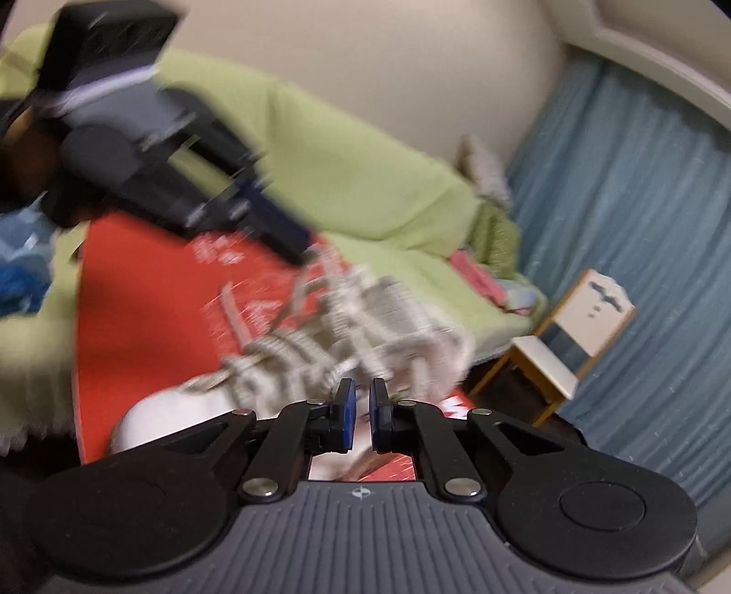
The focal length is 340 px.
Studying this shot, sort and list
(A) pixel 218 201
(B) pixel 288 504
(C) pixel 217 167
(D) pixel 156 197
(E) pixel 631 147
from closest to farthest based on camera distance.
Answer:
(B) pixel 288 504 → (D) pixel 156 197 → (A) pixel 218 201 → (C) pixel 217 167 → (E) pixel 631 147

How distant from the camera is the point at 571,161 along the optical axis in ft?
6.18

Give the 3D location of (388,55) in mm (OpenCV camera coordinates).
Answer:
(121, -1159, 1223)

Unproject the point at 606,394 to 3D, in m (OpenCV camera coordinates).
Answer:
(1.615, 0.555, 1.780)

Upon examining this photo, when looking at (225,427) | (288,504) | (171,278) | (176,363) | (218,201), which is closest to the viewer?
(288,504)

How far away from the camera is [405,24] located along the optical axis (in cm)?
113.0

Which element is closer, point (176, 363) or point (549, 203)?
point (176, 363)

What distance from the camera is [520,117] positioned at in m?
1.95

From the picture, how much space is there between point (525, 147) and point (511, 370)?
1.64 m

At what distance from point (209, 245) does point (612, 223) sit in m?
2.31

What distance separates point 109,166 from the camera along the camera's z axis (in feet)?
0.32

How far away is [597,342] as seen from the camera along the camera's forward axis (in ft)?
4.96

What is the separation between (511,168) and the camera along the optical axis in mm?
2186

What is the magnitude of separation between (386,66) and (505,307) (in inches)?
53.82

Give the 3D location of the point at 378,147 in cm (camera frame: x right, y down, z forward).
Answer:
(6.4, -63.2, 121.3)

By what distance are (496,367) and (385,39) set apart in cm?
161.4

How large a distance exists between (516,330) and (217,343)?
5.955ft

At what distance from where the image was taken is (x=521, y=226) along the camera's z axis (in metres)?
2.19

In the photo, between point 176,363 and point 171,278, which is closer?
point 176,363

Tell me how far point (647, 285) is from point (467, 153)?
1443 millimetres

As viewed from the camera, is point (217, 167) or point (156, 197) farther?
point (217, 167)

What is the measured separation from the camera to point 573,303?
1.62 meters

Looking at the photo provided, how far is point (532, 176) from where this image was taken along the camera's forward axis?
2072 millimetres
